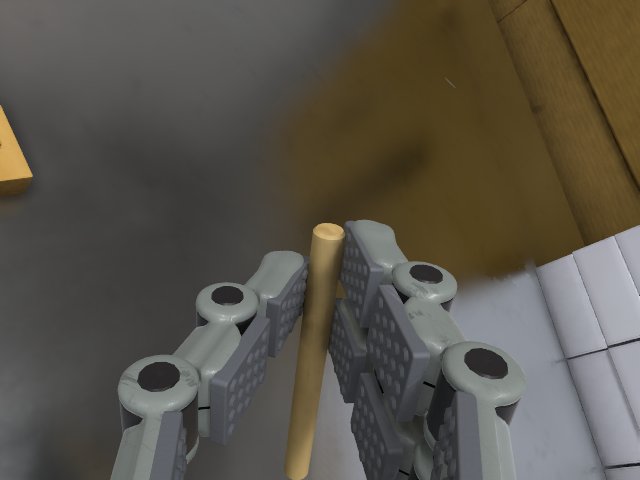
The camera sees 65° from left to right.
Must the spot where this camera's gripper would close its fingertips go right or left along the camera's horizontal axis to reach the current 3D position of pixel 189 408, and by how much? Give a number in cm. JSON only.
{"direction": "left", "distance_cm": 2.5}

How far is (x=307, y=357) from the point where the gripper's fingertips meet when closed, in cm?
2.3

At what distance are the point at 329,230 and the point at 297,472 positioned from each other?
0.312ft

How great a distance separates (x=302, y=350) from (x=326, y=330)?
0.036 ft

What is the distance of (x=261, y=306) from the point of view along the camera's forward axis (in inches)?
4.97

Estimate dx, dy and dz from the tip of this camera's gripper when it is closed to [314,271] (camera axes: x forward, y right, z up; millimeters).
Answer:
(-4, -2, 7)

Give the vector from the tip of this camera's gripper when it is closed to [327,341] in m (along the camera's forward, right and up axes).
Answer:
(0.010, 0.002, -0.015)

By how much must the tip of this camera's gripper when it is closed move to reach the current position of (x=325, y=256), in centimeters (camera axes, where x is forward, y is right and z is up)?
(-0.7, 0.1, 1.2)

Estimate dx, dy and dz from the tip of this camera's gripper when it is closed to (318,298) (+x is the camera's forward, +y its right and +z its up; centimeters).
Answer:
(0.0, -0.1, 0.0)

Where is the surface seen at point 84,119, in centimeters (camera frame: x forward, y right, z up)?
(26.9, -12.6, 6.4)

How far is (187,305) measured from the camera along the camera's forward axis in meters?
0.264

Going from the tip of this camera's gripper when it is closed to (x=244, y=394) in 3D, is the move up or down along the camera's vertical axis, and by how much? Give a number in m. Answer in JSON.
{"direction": "down", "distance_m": 0.017}

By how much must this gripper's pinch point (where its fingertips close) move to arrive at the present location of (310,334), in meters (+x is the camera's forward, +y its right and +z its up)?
(0.006, -0.003, -0.012)

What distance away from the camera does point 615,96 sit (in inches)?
29.19

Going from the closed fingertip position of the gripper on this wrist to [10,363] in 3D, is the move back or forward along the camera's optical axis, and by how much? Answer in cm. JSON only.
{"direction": "forward", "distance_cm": 5.7}

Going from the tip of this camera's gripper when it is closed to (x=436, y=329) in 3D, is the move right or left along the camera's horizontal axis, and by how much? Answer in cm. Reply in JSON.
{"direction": "right", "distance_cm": 2.3}

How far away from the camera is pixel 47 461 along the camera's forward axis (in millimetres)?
196

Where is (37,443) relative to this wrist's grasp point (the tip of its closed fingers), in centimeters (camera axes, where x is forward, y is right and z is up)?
(5.2, -11.0, -6.3)

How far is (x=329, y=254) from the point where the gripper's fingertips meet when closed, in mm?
15
